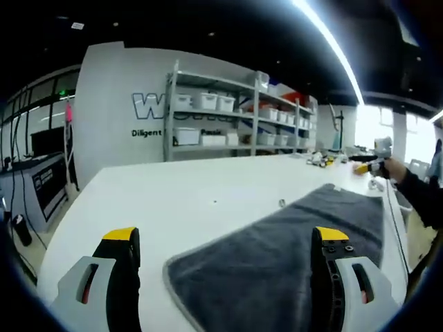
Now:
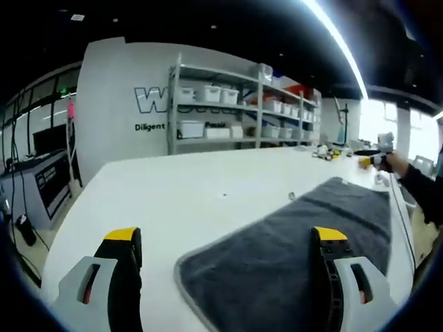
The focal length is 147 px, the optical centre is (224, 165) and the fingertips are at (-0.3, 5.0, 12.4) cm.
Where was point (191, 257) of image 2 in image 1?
[179, 259]
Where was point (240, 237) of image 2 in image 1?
[227, 242]
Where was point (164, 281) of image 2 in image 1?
[154, 281]
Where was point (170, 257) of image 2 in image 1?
[159, 259]
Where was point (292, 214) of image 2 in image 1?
[281, 221]
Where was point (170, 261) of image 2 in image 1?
[159, 263]
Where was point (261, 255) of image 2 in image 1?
[247, 259]
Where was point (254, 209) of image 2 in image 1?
[243, 215]
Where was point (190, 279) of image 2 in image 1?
[177, 280]
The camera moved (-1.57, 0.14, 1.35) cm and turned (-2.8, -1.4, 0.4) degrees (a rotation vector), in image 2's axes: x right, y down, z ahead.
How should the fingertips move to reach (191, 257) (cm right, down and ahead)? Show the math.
Match in image 1: (179, 259)
Lens distortion: too large to triangulate
Depth by eye ≈ 19.1 cm
Right of the camera ≈ -5.1 cm
Down from the camera ≈ 14.3 cm
From the fingertips = (right, down, depth) - fingertips = (-5.1, 14.3, 19.1) - (-0.3, 5.0, 12.4) = (-4.8, 9.3, 6.7) cm
Between the fingers? no
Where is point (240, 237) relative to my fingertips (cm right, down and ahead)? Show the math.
Match in image 1: (227, 242)
Lens distortion: small
With the camera's turn undone = (227, 242) rotated by (2.8, 1.4, -0.4) degrees = (231, 233)
Shift in x = 231 - 240 = -9 px, too small to triangulate
Depth by eye ≈ 24.2 cm
Right of the camera ≈ 3.0 cm
Down from the camera ≈ 13.0 cm
From the fingertips = (right, down, depth) - fingertips = (3.0, 13.0, 24.2) - (-0.3, 5.0, 12.4) = (3.3, 8.0, 11.8) cm
Between the fingers? no
